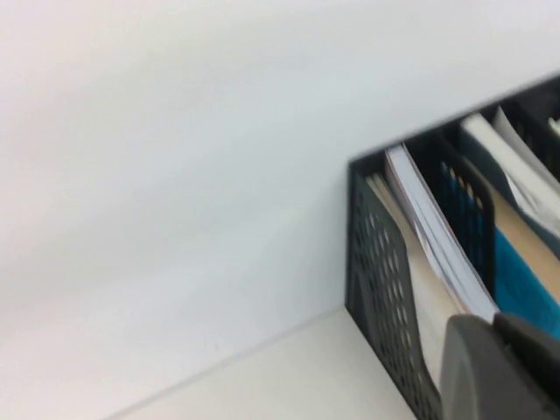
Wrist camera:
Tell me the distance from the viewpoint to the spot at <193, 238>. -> About 48 cm.
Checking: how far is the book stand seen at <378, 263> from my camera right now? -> About 50 cm.
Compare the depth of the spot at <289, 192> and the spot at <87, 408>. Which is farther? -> The spot at <87, 408>.
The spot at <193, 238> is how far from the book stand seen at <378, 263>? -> About 17 cm.
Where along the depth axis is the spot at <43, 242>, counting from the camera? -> About 40 cm.
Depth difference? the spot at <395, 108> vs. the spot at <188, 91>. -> About 11 cm.
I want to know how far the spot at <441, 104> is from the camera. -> About 49 cm.
